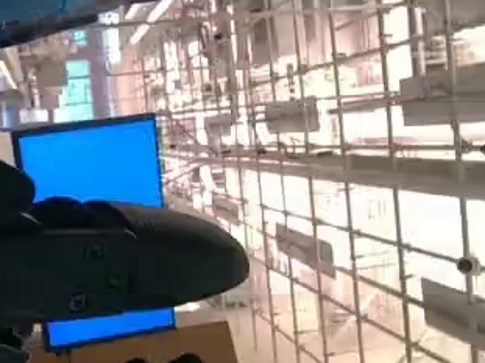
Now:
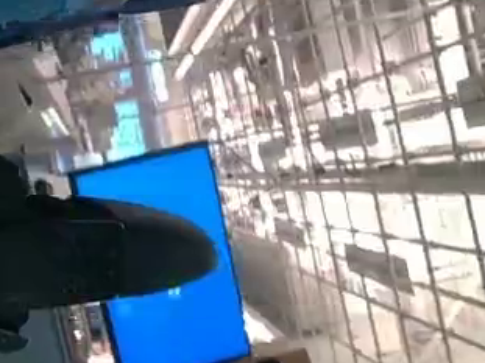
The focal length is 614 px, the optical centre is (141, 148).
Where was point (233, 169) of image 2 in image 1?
[177, 140]
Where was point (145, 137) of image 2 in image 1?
[94, 99]
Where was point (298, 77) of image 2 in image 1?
[251, 57]
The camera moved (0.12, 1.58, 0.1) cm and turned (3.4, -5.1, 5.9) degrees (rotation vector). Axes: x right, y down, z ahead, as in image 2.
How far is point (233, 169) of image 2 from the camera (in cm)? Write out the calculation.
Same point in image 1: (177, 140)
Lens distortion: small
Corrected for the turn = (177, 140) rotated by (-3.4, 5.1, -5.9) degrees = (233, 170)
Shift in y = 170 - 169 = 1 px, too small to triangulate
Depth by eye ≈ 545.7 cm
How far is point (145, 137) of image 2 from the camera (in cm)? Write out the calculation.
Same point in image 1: (94, 99)
Lens distortion: small
Corrected for the turn = (94, 99) rotated by (-3.4, 5.1, -5.9) degrees = (146, 138)
Shift in x = 146 - 145 = 1 px, too small to triangulate
Depth by eye ≈ 540.4 cm
